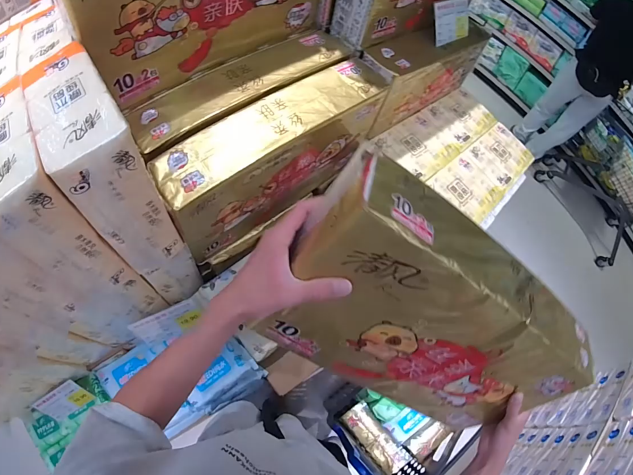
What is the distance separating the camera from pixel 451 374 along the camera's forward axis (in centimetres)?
38.3

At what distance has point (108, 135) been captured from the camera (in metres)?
0.261

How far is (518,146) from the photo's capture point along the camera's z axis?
825 millimetres

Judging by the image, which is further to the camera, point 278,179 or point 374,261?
point 278,179

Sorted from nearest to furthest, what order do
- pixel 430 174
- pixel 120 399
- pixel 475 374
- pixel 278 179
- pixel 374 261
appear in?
pixel 374 261 < pixel 120 399 < pixel 475 374 < pixel 278 179 < pixel 430 174

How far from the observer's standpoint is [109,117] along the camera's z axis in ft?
0.875

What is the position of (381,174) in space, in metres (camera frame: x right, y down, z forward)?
(0.056, -0.053, 0.293)

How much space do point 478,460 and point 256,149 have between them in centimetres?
57.5

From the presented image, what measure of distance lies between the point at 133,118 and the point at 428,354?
0.529 meters

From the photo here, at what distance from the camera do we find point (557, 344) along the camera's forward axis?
31.0 cm

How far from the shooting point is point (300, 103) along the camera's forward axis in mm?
519

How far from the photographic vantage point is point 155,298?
2.057 ft

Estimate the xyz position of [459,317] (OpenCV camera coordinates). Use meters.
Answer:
(0.139, 0.076, 0.314)

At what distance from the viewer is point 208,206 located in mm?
478

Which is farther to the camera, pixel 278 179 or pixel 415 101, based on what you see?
pixel 415 101

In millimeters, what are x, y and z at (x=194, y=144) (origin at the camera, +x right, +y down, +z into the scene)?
(-170, -131, 460)

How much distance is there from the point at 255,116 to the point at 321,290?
0.304 meters

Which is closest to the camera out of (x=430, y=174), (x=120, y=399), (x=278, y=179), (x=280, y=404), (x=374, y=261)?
(x=374, y=261)

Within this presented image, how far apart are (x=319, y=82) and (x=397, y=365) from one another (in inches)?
17.51

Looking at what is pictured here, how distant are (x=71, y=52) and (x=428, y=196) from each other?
1.425 ft

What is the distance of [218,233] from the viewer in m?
0.589

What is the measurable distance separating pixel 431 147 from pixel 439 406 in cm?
56.2
